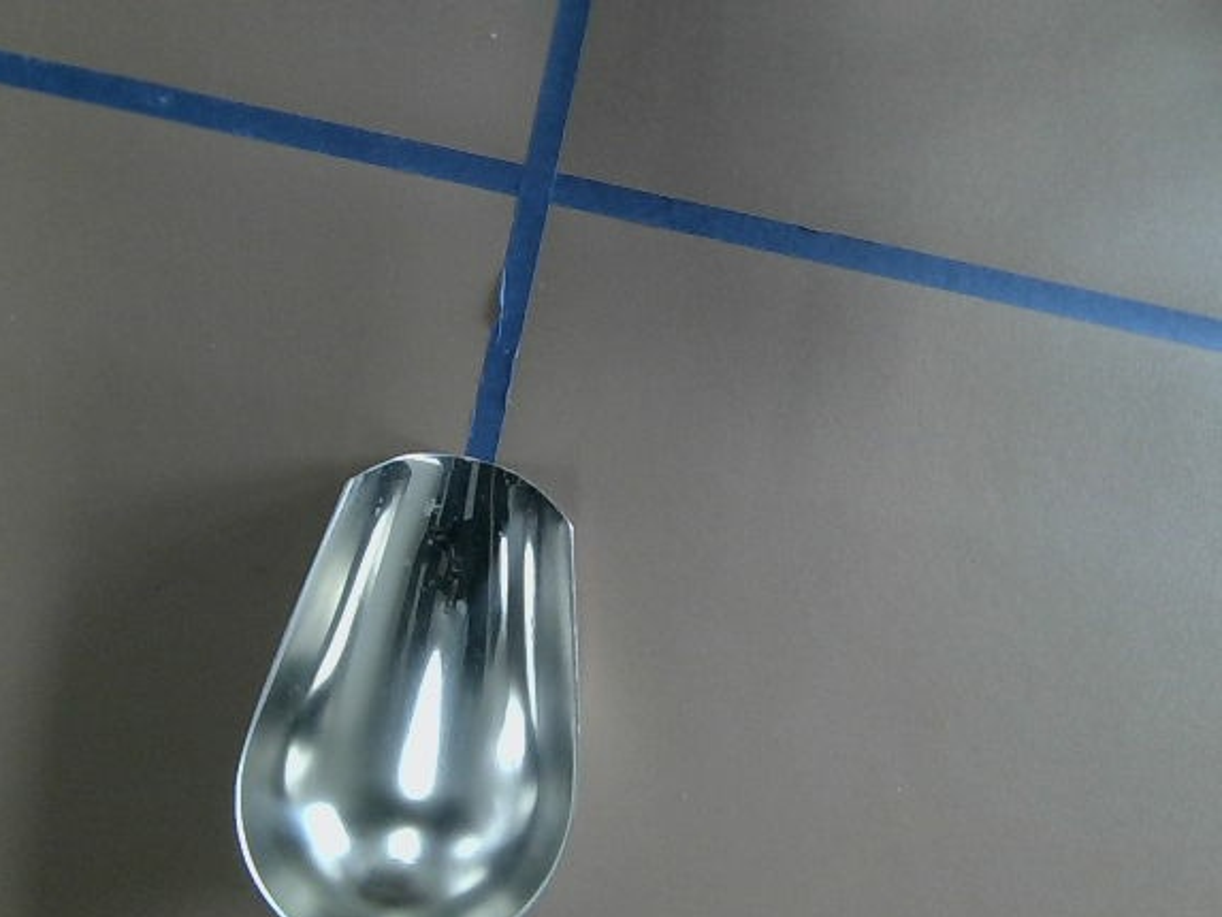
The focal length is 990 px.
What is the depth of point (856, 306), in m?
0.323
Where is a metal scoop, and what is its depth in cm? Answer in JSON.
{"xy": [408, 758], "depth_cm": 29.6}
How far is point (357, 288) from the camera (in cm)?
31.5
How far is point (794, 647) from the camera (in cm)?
33.2
